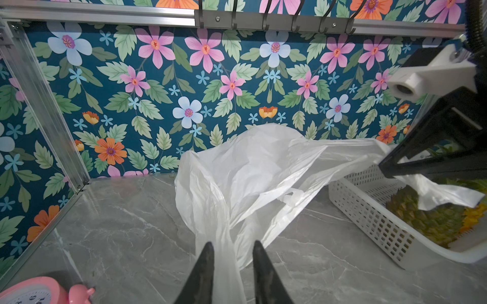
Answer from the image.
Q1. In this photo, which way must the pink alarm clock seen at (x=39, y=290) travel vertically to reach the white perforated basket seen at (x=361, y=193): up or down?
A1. Up

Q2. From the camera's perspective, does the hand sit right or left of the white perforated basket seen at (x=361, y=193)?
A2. Left

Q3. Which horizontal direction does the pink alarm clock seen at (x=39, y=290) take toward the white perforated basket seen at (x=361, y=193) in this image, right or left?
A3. Right

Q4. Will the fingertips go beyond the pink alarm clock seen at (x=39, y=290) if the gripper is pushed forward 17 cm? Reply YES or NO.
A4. YES

